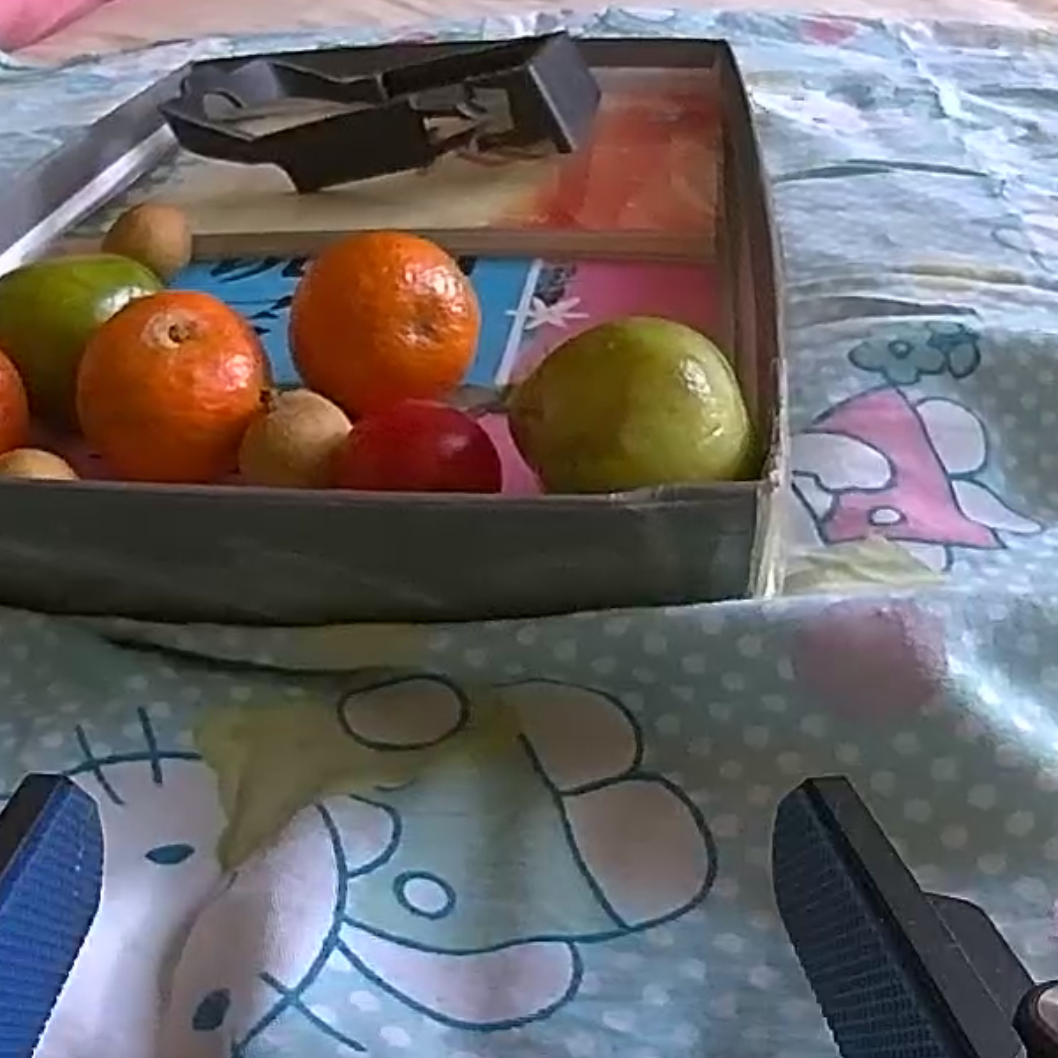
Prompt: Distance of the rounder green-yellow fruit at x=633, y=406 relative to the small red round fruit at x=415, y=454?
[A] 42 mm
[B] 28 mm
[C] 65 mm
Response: [A] 42 mm

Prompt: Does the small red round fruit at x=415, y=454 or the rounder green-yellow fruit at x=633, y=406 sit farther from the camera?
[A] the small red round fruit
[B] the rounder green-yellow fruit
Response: [A] the small red round fruit

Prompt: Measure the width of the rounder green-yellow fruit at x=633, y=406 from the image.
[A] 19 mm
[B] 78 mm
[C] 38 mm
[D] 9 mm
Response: [C] 38 mm

